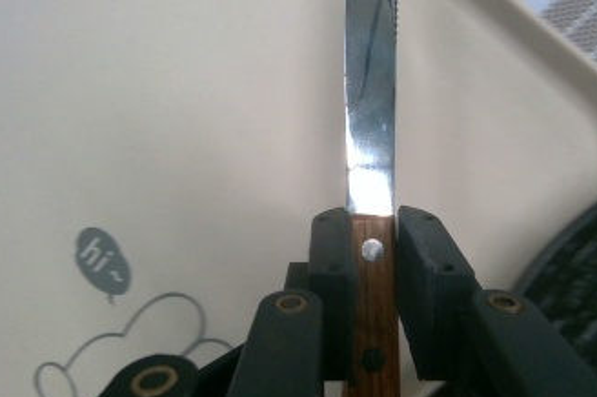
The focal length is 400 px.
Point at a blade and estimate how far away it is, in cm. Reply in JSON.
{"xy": [370, 22], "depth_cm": 9.6}
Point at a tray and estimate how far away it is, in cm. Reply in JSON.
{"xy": [148, 132], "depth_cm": 16.4}
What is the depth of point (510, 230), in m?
0.14
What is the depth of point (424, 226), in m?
0.09
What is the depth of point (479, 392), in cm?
6.8
